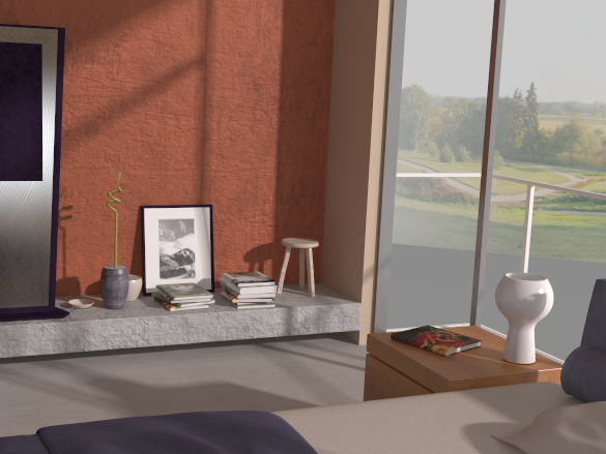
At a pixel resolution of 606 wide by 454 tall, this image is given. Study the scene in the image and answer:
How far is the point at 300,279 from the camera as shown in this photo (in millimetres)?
6017

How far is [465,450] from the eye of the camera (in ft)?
9.01

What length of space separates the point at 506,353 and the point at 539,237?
18950 millimetres

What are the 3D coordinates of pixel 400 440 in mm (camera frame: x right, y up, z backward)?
(294, -645, -2799)

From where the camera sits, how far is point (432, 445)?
277 centimetres

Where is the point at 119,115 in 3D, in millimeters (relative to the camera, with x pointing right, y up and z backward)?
(-1103, 673, -5491)

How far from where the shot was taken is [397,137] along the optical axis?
561 cm

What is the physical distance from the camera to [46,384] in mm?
4779

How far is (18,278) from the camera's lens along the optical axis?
493cm

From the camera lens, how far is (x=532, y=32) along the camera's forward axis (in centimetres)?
2137

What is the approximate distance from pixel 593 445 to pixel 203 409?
241 cm

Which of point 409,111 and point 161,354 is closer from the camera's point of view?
point 161,354

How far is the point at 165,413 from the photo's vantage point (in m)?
4.46

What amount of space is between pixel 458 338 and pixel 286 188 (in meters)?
2.40

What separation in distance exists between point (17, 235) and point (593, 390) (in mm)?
3128

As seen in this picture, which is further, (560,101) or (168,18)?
(560,101)

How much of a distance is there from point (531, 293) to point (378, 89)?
230 cm

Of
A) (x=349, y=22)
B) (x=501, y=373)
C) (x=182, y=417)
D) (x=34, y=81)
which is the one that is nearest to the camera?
(x=182, y=417)

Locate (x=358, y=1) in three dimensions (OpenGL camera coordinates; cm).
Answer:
(35, 140, -566)

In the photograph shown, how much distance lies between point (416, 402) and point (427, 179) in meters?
19.6

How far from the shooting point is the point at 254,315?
17.8 ft

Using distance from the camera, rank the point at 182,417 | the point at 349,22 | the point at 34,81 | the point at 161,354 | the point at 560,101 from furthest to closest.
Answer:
the point at 560,101, the point at 349,22, the point at 161,354, the point at 34,81, the point at 182,417

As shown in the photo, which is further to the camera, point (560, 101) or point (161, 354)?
point (560, 101)
